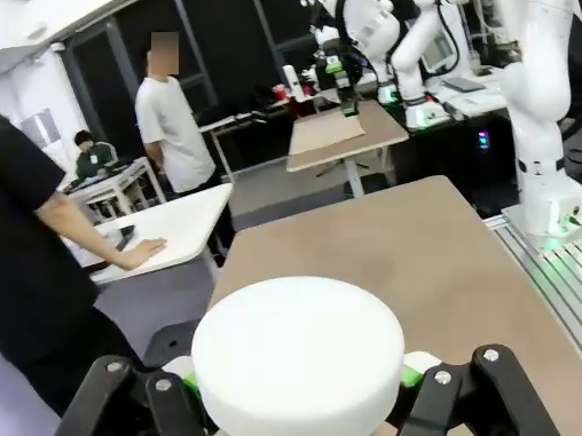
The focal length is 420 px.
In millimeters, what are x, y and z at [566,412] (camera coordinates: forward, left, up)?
(358, -310, -224)

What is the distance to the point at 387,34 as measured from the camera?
790mm

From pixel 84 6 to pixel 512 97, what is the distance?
4.96 m

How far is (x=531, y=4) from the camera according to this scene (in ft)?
2.21

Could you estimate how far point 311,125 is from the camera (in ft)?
8.62

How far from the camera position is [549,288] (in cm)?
72.4

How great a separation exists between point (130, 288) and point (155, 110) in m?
1.61

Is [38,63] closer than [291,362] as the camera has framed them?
No

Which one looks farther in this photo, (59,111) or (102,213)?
(59,111)

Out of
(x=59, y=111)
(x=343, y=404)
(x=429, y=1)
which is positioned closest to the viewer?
(x=343, y=404)

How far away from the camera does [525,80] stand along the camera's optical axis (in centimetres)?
71.0

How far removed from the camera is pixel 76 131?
481.4cm

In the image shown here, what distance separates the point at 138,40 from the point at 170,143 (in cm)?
309.1

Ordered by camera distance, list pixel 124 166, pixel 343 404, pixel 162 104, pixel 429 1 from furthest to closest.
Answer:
pixel 124 166, pixel 162 104, pixel 429 1, pixel 343 404

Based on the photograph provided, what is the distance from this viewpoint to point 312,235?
0.99m

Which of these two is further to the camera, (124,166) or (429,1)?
(124,166)

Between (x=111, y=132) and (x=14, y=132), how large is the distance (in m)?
4.58

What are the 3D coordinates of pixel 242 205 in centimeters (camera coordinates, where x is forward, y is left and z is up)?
(413.7, 48.9, 12.6)

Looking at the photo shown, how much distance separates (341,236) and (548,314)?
0.51 m

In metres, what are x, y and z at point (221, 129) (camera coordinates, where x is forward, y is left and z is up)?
(4.540, 0.782, 0.987)

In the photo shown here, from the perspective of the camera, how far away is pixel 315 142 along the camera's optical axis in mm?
2212

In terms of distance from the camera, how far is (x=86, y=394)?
99 millimetres

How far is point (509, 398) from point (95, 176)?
4717 millimetres
